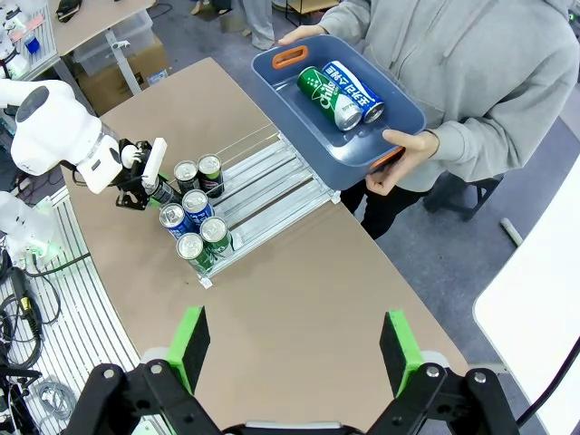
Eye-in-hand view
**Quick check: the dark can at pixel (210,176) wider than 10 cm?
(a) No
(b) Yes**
a

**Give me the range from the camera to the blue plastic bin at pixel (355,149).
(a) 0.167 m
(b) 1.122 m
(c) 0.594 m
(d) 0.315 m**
c

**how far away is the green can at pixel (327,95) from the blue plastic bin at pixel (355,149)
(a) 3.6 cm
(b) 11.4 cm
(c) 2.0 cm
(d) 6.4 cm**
b

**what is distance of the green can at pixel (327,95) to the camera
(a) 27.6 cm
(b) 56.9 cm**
b

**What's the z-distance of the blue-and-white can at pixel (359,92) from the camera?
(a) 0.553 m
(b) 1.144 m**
a

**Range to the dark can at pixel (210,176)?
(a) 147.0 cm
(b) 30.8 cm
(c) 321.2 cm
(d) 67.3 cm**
d

